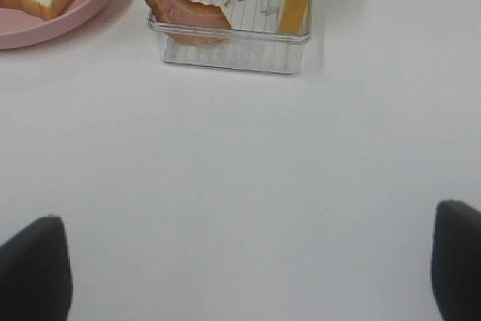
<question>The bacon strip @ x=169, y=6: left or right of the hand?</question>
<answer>Left.</answer>
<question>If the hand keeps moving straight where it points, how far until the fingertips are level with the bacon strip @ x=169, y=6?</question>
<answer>36.6 centimetres.</answer>
